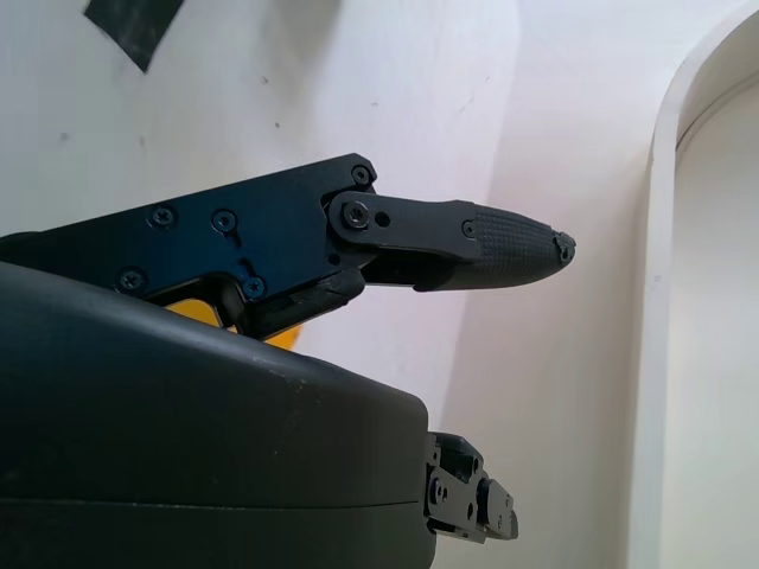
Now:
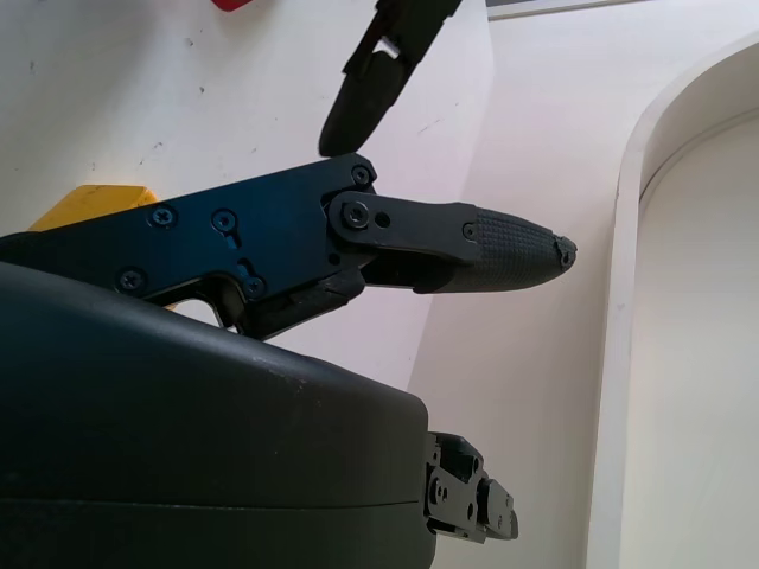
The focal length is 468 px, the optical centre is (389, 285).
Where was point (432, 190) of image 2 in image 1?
[467, 172]
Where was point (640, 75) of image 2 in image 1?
[670, 22]
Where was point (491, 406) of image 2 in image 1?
[528, 375]
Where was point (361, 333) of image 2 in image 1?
[412, 326]
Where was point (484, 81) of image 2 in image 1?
[510, 48]
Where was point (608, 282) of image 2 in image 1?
[646, 252]
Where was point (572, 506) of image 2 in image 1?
[613, 469]
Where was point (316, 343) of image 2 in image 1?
[375, 344]
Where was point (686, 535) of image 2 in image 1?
[726, 492]
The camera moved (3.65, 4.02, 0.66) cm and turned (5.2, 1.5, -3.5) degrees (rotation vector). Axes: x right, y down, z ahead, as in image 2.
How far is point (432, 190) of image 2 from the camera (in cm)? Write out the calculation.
Match in image 1: (467, 172)
Lens distortion: small
With the camera's turn undone = (467, 172) rotated by (-5.2, -1.5, 3.5) degrees = (459, 221)
Shift in y = 221 - 190 = 31 px
Pixels from centre = 221 - 285 = -64 px
Depth = (focal length * move down - pixels from centre * move ahead) / shift = (468 * 4.02 - (-64) * 0.66) / 31 = (1881.36 - (-42.24)) / 31 = 1923.6 / 31 = 62.1 cm
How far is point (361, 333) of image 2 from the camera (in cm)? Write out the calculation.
Match in image 1: (412, 326)
Lens distortion: small
With the camera's turn undone = (412, 326) rotated by (-5.2, -1.5, 3.5) degrees = (396, 370)
Shift in y = 370 - 333 = 37 px
Pixels from centre = 370 - 285 = 85 px
Depth = (focal length * move down - pixels from centre * move ahead) / shift = (468 * 4.02 - 85 * 0.66) / 37 = (1881.36 - 56.1) / 37 = 1825.26 / 37 = 49.3 cm
